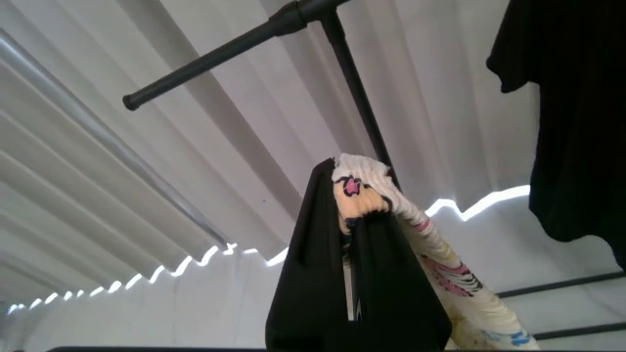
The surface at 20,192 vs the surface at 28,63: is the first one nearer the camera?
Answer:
no
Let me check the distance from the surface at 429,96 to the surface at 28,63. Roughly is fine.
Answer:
130 cm
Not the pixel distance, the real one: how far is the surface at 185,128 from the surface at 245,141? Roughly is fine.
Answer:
21 cm
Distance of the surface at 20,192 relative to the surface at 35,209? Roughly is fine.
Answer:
12 cm
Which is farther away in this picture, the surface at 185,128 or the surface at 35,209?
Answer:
the surface at 35,209
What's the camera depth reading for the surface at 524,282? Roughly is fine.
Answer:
107 cm
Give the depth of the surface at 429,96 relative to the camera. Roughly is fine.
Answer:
101 cm
